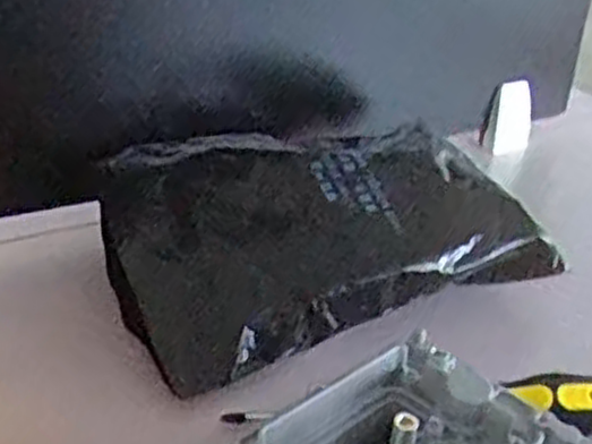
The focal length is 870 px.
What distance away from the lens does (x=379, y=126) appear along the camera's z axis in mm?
865

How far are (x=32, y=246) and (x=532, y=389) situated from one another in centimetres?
29.0

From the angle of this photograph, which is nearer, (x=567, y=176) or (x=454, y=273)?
(x=454, y=273)

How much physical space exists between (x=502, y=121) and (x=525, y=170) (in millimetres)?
60

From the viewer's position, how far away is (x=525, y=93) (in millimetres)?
743

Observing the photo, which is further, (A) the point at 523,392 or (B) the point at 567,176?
(B) the point at 567,176

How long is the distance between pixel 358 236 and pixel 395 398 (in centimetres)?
12.8

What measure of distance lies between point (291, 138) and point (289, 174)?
0.223ft

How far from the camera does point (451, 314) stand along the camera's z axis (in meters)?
0.59

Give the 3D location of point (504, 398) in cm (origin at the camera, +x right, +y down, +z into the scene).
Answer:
(9.9, 8.4, 41.1)

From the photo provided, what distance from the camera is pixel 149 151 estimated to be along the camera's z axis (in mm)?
548

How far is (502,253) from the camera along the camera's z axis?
1.686 feet

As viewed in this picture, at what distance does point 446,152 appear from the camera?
22.29 inches

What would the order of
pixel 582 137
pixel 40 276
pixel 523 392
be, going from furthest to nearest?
pixel 582 137, pixel 40 276, pixel 523 392

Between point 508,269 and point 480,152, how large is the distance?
24.6cm

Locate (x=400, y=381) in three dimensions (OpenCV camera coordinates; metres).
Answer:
(0.049, 0.075, 0.409)

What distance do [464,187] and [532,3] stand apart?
34.8cm

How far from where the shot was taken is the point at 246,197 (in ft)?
1.71

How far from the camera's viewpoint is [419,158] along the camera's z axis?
55.1cm

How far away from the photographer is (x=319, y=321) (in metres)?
0.48

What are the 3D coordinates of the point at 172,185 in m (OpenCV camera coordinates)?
(-0.073, -0.022, 0.529)

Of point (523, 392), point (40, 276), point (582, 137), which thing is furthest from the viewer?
point (582, 137)

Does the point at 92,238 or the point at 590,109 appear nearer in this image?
the point at 92,238
